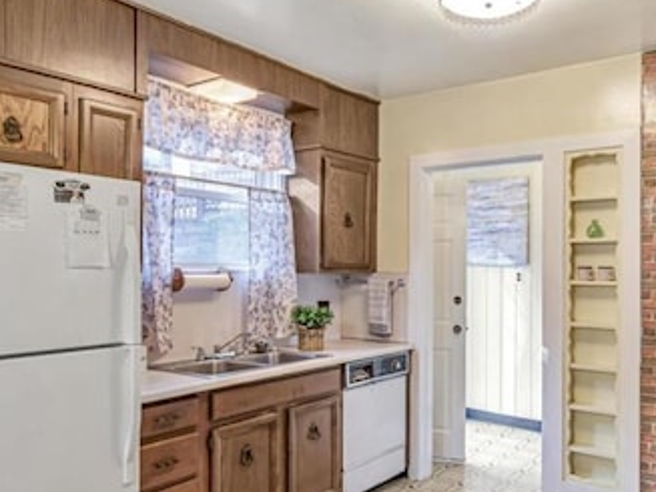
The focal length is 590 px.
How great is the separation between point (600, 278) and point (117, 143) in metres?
2.56

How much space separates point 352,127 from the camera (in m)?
3.93

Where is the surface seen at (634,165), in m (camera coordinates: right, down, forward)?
(1.64, -0.43, 2.99)

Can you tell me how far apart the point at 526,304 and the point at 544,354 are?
1669 mm

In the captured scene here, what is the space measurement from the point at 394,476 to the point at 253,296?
1.54 metres

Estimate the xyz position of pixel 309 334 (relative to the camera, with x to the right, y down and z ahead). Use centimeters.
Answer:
(-9, 55, 366)

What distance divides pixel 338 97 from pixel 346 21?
3.39ft

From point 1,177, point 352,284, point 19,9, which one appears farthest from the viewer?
point 352,284

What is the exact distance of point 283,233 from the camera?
145 inches

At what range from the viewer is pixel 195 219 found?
341 cm

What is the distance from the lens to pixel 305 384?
318cm

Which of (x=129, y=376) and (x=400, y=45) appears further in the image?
(x=400, y=45)

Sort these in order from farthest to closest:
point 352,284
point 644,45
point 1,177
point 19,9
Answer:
1. point 352,284
2. point 644,45
3. point 19,9
4. point 1,177

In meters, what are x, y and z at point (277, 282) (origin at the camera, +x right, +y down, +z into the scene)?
(-0.28, 0.22, 3.62)

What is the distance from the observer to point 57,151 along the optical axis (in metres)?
2.45

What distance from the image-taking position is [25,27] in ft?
7.82

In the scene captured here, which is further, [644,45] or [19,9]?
[644,45]

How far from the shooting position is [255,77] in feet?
10.8

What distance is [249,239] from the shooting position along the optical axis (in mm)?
3591

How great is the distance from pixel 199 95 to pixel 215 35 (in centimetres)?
41

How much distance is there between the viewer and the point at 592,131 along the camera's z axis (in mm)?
3160

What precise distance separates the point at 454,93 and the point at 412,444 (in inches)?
92.1

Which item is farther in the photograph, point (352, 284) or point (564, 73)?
point (352, 284)
